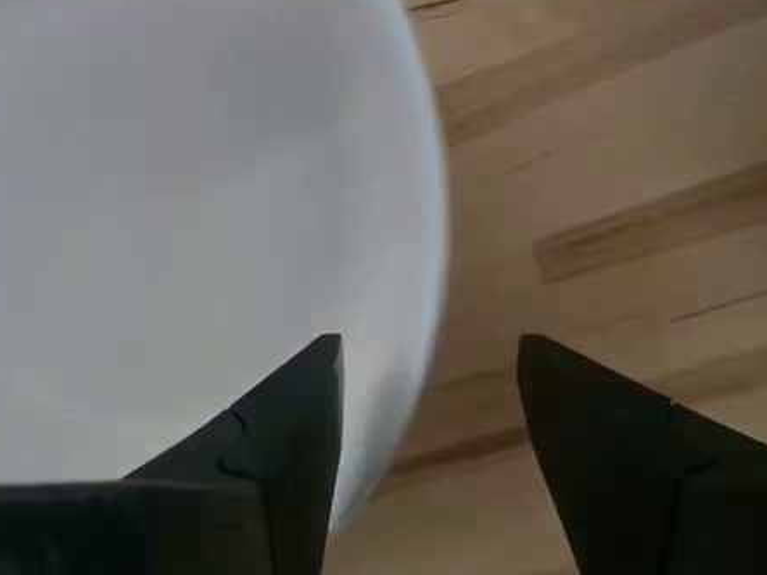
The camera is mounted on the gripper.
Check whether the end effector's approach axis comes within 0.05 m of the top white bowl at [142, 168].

No.

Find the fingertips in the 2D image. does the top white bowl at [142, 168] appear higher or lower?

Higher.

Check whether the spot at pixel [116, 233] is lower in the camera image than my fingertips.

No.

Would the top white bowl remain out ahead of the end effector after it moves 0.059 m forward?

No.

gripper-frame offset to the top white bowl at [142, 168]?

0.074 m left, 0.028 m up and 0.046 m forward.

